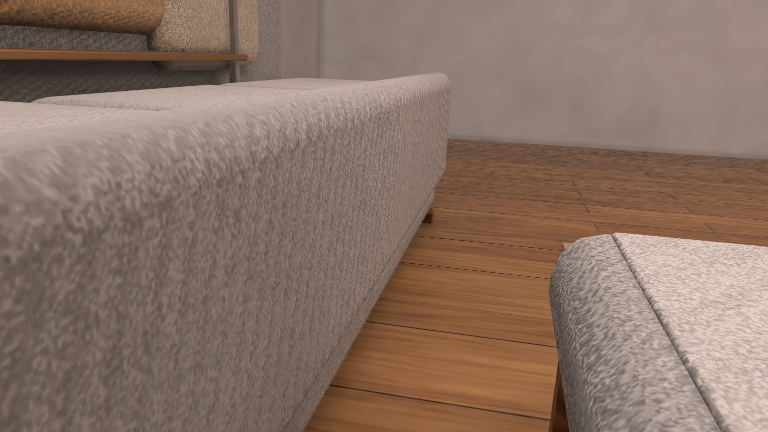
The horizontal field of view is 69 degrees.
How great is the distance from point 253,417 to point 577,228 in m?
1.842

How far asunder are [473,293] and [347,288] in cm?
74.0

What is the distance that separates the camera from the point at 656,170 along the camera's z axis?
343.7 cm

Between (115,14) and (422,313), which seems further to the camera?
(422,313)

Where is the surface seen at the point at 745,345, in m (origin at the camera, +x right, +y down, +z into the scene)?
(0.249, 0.089, 0.388)

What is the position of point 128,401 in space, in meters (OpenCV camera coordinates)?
(-0.158, 0.115, 0.349)

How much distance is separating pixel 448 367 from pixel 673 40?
3.727 m

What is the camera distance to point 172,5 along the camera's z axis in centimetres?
135.2

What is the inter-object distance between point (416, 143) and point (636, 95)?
3.315m

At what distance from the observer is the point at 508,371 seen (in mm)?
1147

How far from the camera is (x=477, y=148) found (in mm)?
4025

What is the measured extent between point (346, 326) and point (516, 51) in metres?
3.756

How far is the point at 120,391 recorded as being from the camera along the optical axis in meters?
0.340

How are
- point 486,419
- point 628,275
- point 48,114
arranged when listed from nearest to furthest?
point 628,275 < point 48,114 < point 486,419

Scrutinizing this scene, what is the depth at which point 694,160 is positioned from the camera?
3.864m

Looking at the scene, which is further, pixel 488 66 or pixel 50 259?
pixel 488 66

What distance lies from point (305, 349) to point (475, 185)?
2.247 metres

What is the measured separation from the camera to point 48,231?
276mm

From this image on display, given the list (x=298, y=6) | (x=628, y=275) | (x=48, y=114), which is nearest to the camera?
(x=628, y=275)

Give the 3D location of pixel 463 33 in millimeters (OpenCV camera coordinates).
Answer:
(600, -1376, 4251)

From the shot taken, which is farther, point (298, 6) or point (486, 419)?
point (298, 6)

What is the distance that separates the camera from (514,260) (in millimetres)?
1788

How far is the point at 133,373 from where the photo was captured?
0.351 m
